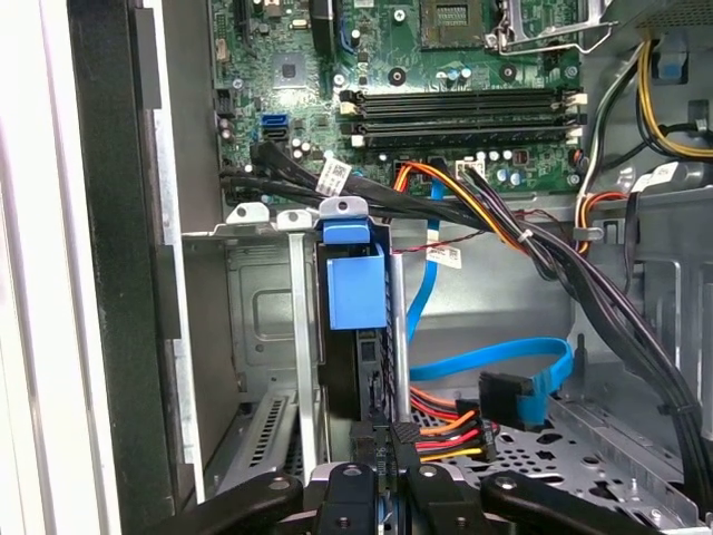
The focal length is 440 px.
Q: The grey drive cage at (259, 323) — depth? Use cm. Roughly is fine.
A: 31 centimetres
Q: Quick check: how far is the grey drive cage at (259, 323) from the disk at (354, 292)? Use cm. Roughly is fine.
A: 17 centimetres
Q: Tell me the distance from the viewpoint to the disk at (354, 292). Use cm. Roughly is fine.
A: 16 centimetres
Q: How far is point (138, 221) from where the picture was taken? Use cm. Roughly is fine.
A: 14 centimetres
